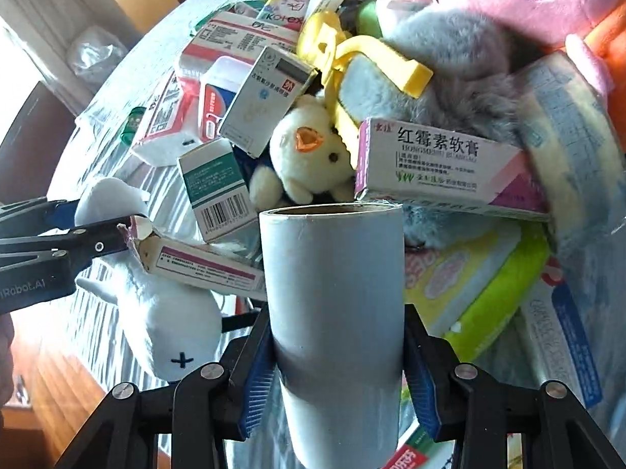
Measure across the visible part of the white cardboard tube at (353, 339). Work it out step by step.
Real span ≈ 4.1 cm
Opposite edges: (275, 345), (403, 336)
Span in pixels = sqrt((403 - 275)^2 + (345 - 336)^2) = 128 px
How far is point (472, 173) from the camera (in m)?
0.113
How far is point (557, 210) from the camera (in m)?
0.111
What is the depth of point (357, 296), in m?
0.084
